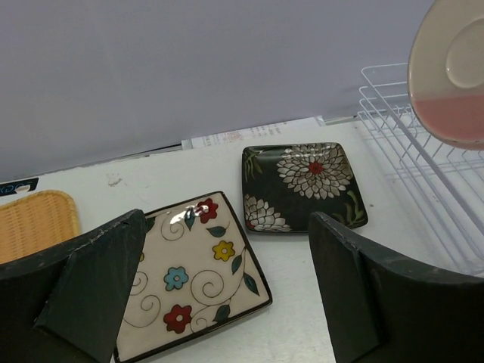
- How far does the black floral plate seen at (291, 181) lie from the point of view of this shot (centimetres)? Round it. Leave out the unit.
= 54
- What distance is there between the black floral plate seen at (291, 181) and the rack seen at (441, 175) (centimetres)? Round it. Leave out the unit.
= 24
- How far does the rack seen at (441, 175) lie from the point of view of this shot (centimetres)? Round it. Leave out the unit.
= 47
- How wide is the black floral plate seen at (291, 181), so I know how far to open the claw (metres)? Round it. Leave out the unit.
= 0.20
